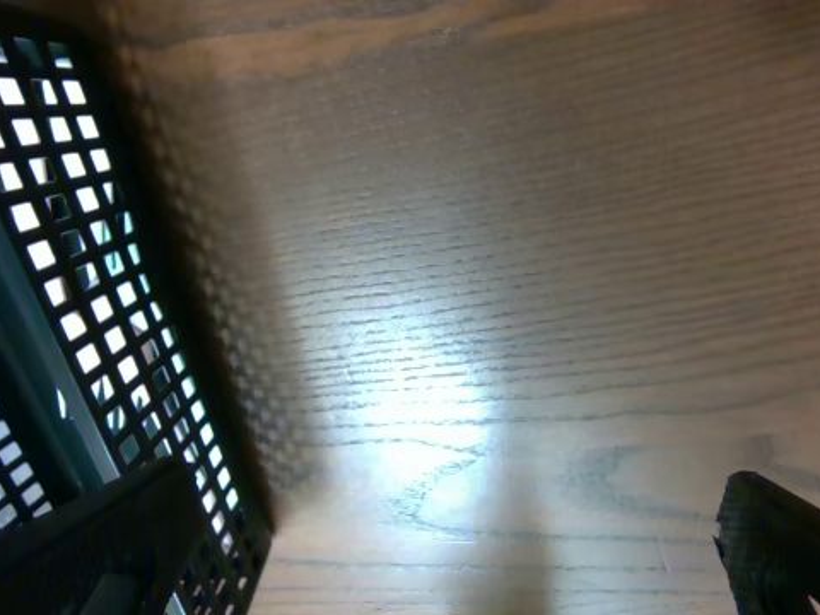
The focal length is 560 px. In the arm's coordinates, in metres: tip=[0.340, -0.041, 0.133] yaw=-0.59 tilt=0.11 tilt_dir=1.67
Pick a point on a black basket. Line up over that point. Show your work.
Black basket: pixel (52, 267)
Where the gripper would land: (481, 271)
Offset right in the picture ≈ -0.136 m
Offset up in the picture ≈ 0.016 m
Picture right, in the arm's axes = (cos(yaw), sin(yaw)) = (cos(-0.59), sin(-0.59)) = (0.831, -0.556)
Picture up, in the arm's axes = (-sin(yaw), cos(yaw)) = (0.556, 0.831)
Move = offset right × picture right + offset up × picture up = -0.136 × (0.831, -0.556) + 0.016 × (0.556, 0.831) = (-0.104, 0.089) m
New position = tip + move = (0.340, -0.041) + (-0.104, 0.089) = (0.236, 0.048) m
Length of the move = √((-0.104)² + 0.089²) = 0.137 m
Lined up before the move (within 0.02 m)? 0.137 ≥ 0.02, so no
